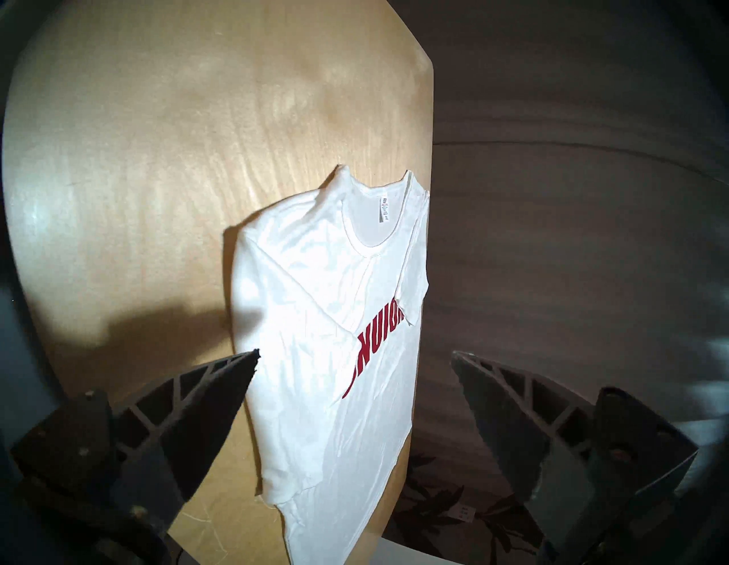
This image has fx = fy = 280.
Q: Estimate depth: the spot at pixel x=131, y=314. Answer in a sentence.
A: The depth of the spot at pixel x=131, y=314 is 109 mm.
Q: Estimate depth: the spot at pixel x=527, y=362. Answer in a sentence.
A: The depth of the spot at pixel x=527, y=362 is 1084 mm.
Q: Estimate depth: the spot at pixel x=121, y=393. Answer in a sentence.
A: The depth of the spot at pixel x=121, y=393 is 105 mm.
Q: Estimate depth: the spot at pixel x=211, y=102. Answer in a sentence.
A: The depth of the spot at pixel x=211, y=102 is 124 mm.
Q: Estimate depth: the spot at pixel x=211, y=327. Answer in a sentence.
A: The depth of the spot at pixel x=211, y=327 is 148 mm.
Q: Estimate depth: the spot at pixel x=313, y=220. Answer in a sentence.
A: The depth of the spot at pixel x=313, y=220 is 208 mm.
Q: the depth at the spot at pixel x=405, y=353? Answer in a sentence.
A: From the viewpoint of this photo, the spot at pixel x=405, y=353 is 553 mm away.
